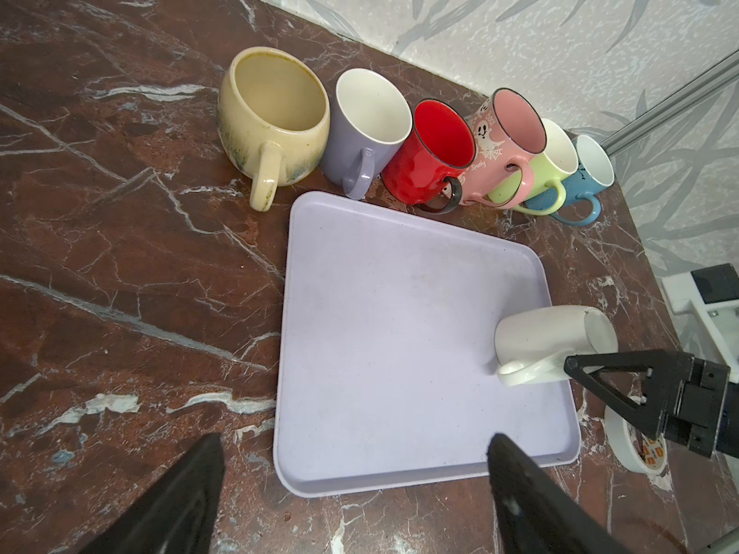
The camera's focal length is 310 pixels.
Out of the pale green mug at (553, 166) and the red mug at (424, 153), the TCP is closer to the red mug.
Along the tool axis, the cream mug at (273, 97) sits beyond the tool tip by 0.294 m.
In the gripper frame, the cream mug at (273, 97)'s up/down displacement from the approach line is 0.098 m up.
Relative to the jaws, the side-to-side position of the pink mug at (498, 135) is 0.161 m right.
Relative to the jaws, the side-to-side position of the cream mug at (273, 97) is 0.082 m left.
